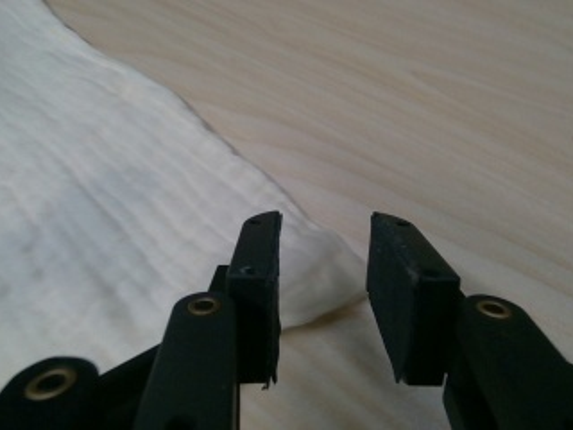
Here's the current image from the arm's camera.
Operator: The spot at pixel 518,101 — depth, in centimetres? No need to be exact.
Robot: That's 17 cm.
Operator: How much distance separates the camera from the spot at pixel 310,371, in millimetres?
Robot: It's 123 mm away.
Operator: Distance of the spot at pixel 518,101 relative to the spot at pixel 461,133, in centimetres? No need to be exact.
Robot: Best guess: 3 cm.
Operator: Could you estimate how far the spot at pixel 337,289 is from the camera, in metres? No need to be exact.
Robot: It's roughly 0.13 m from the lens.
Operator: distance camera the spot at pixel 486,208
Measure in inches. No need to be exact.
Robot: The spot at pixel 486,208 sits about 6 in away.
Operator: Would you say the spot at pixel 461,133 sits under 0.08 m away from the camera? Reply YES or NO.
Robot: NO
